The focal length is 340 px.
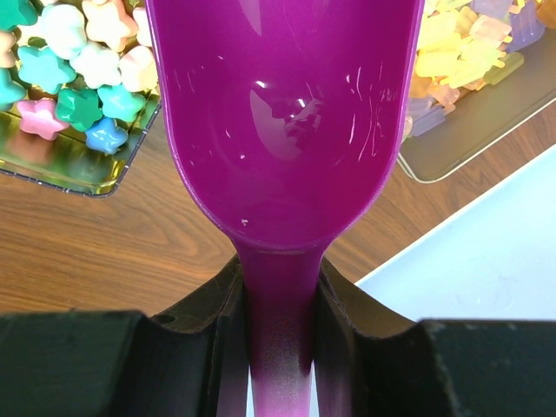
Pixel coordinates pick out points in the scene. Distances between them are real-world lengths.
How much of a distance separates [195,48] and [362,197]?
0.054 metres

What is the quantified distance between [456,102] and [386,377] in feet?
0.862

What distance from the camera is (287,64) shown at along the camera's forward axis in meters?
0.083

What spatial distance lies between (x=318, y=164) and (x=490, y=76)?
0.743ft

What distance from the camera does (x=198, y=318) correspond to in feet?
0.248

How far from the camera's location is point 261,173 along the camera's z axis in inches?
3.58

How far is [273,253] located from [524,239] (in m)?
0.388

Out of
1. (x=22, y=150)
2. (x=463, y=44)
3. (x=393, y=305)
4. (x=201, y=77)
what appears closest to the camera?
(x=201, y=77)

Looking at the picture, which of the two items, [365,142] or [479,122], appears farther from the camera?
[479,122]

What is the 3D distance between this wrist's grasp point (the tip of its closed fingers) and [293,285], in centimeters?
5.2

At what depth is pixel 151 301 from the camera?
338 millimetres

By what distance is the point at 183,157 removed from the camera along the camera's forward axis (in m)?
0.088

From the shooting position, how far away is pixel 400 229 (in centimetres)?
36.7

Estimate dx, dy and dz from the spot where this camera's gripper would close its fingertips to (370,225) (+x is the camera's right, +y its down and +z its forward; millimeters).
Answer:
(88, -6, 199)

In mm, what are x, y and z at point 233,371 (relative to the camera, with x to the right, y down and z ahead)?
(-13, 41, 88)

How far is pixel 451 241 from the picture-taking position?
1.363ft

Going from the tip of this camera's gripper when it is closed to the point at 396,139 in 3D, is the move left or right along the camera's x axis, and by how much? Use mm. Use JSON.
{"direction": "right", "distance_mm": 29}

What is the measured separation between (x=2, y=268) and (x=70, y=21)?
0.209 m

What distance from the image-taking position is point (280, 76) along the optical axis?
0.084 metres

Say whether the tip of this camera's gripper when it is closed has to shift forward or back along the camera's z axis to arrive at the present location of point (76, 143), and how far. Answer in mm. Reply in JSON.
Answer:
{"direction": "forward", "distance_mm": 47}

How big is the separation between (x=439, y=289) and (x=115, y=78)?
39.2cm

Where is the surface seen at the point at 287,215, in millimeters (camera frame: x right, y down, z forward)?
(1, 0, 91)

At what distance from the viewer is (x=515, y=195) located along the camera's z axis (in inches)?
15.49

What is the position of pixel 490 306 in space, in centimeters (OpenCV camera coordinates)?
(22.2, 10.0, 36.5)

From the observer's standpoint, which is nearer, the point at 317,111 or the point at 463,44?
the point at 317,111

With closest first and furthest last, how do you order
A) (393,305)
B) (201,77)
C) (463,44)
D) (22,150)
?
1. (201,77)
2. (22,150)
3. (463,44)
4. (393,305)

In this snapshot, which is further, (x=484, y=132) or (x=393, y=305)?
(x=393, y=305)
